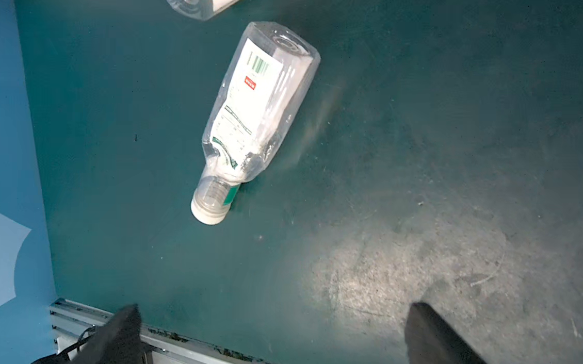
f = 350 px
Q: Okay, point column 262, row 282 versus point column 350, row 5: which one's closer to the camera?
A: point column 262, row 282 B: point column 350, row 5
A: B: point column 350, row 5
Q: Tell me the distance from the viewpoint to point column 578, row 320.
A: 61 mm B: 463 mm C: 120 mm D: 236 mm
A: D: 236 mm
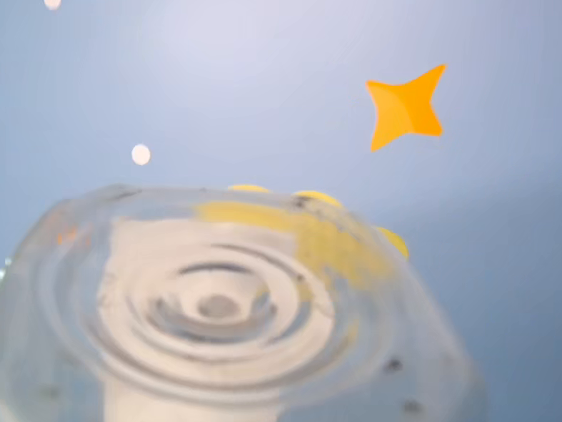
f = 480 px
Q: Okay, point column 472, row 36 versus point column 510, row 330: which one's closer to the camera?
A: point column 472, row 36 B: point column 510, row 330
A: A: point column 472, row 36
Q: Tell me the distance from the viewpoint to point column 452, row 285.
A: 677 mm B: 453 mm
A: B: 453 mm
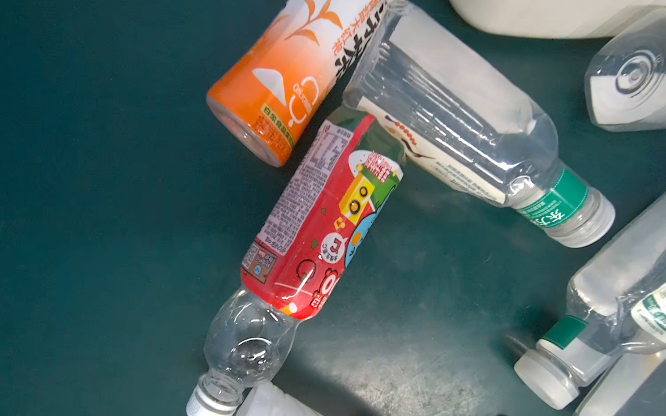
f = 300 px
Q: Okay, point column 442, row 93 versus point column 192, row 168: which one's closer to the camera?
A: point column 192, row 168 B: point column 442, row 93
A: B: point column 442, row 93
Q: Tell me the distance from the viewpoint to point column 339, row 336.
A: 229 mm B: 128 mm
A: A: 229 mm
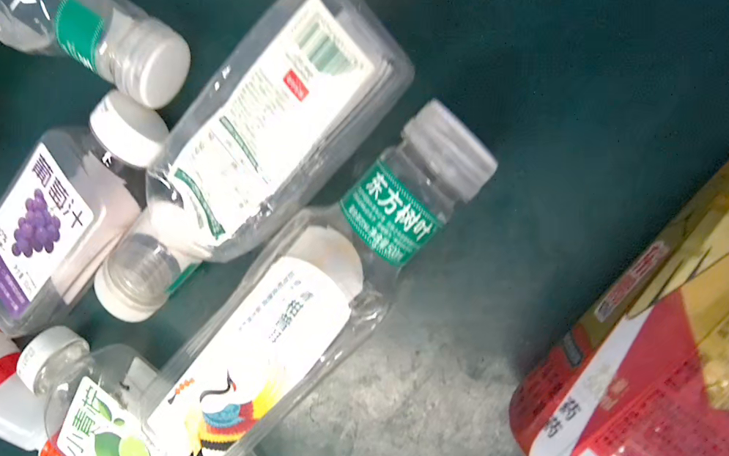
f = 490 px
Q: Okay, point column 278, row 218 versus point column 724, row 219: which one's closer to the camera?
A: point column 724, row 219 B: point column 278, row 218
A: A: point column 724, row 219
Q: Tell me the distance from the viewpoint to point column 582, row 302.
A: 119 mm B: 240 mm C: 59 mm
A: B: 240 mm
